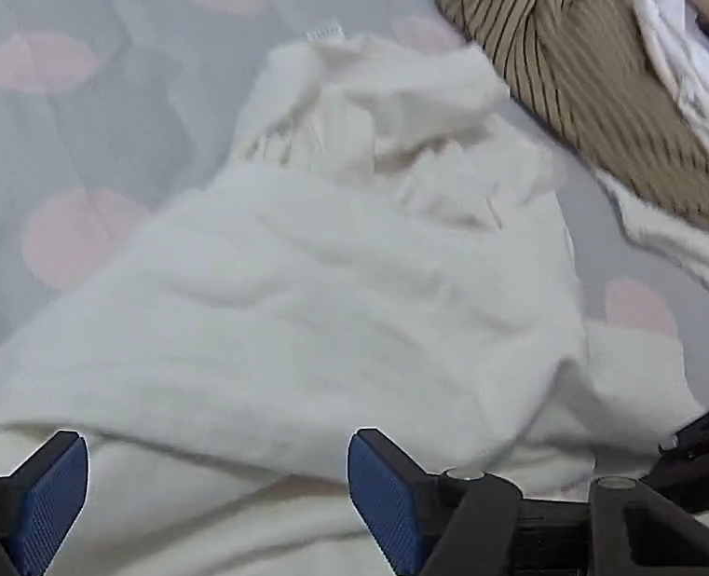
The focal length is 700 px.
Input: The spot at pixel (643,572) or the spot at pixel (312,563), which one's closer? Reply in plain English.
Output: Of the spot at pixel (312,563) and the spot at pixel (643,572), nearest the camera position is the spot at pixel (643,572).
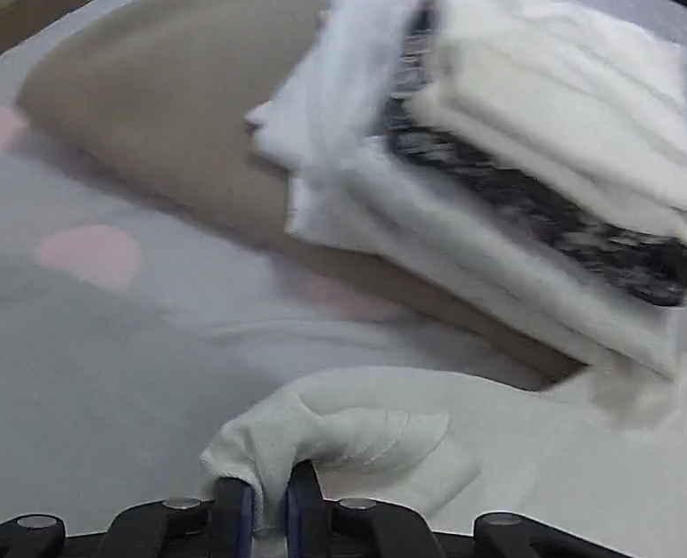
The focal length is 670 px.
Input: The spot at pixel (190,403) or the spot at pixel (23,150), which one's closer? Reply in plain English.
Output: Of the spot at pixel (23,150) and the spot at pixel (190,403), nearest the camera position is the spot at pixel (190,403).
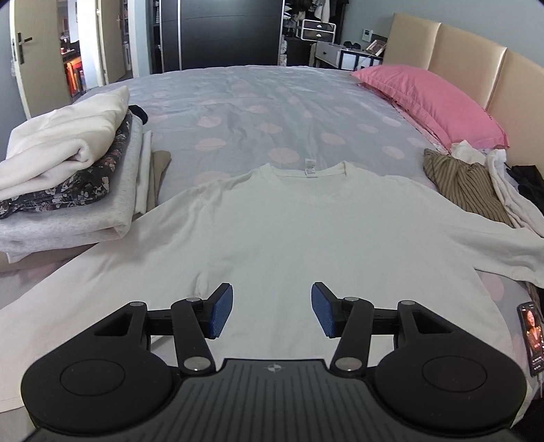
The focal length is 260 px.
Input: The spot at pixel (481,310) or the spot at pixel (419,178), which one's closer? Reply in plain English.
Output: Of the spot at pixel (419,178) and the spot at pixel (481,310), nearest the camera position is the spot at pixel (481,310).
